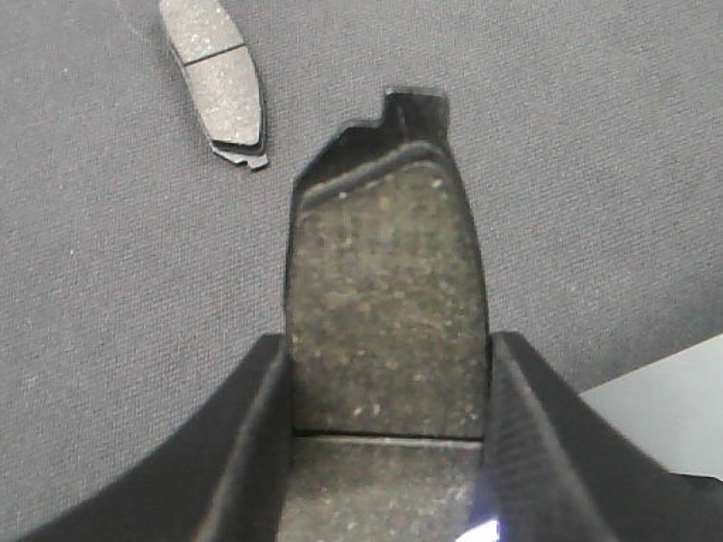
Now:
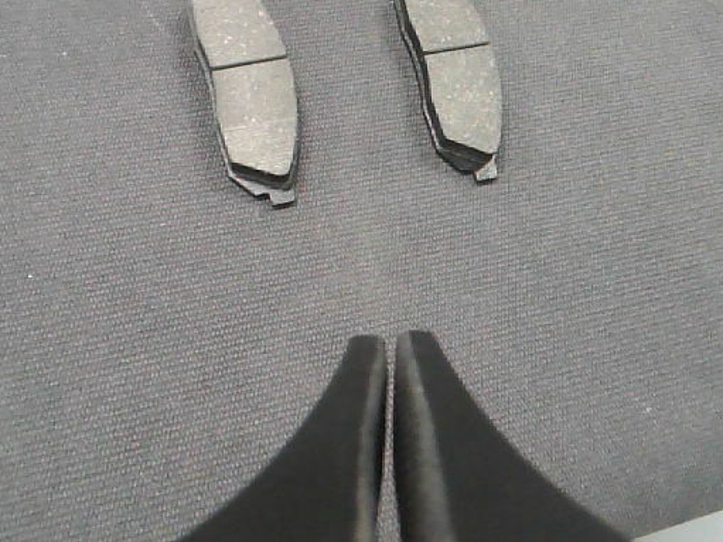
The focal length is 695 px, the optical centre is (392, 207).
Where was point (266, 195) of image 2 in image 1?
[245, 162]
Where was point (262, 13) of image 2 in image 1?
[219, 10]
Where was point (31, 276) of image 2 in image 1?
[73, 252]
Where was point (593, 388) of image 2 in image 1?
[527, 278]
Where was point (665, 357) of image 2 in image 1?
[586, 246]
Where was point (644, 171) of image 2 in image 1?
[560, 94]
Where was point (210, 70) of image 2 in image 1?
[183, 65]
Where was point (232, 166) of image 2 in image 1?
[213, 142]
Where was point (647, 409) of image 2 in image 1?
[572, 289]
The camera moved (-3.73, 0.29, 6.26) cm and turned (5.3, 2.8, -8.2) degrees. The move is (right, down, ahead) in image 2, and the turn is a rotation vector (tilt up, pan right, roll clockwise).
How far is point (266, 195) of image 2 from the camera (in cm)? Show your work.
Match in image 1: (245, 162)
Lens distortion: small
With the camera's turn undone = (245, 162) rotated by (-5.3, -2.8, 8.2) degrees = (213, 203)
Shift in x = 213 − 266 = -53 px
Pixels from centre = 213 − 392 = -179 px
Depth = (focal length × move right − pixels from centre × move ahead) / shift = (695 × (-3.73) − (-179) × 6.26) / (-53) = (-2592.35 − (-1120.54)) / (-53) = -1471.81 / (-53) = 27.8 cm
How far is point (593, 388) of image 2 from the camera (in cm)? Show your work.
Match in image 1: (527, 278)
Lens distortion: small
With the camera's turn undone = (527, 278) rotated by (-5.3, -2.8, 8.2) degrees = (478, 359)
Shift in x = 478 − 593 = -115 px
Pixels from centre = 478 − 392 = 86 px
Depth = (focal length × move right − pixels from centre × move ahead) / shift = (695 × (-3.73) − 86 × 6.26) / (-115) = (-2592.35 − 538.36) / (-115) = -3130.71 / (-115) = 27.2 cm
